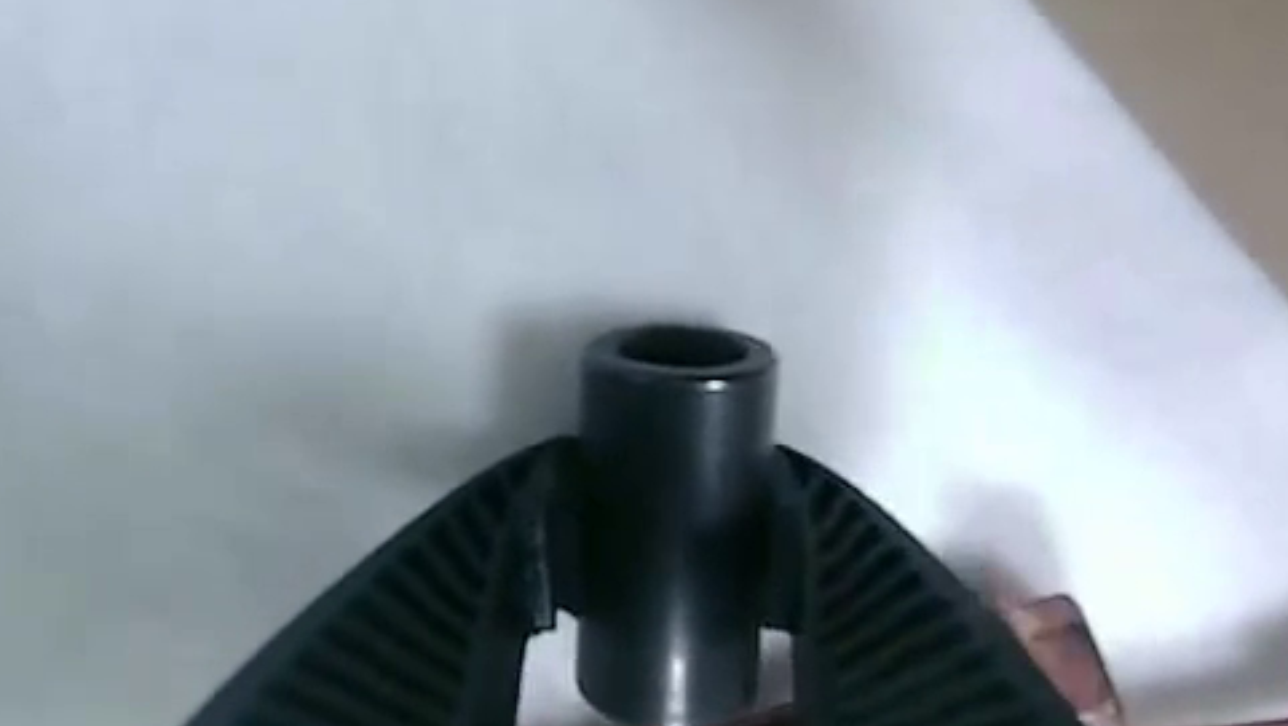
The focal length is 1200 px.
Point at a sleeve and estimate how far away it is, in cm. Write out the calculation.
Pixel: (676, 558)
Endpoints: (582, 525), (769, 530)
Size in the image = sqrt((769 - 582)**2 + (530 - 525)**2) = 187 px
Real size ~ 2.0 cm
Distance from the camera = focal length * real size / size in the image = 1200 * 2.0 / 187 = 12.8 cm
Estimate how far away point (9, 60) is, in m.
0.119
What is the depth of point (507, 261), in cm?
12.6
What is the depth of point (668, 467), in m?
0.119
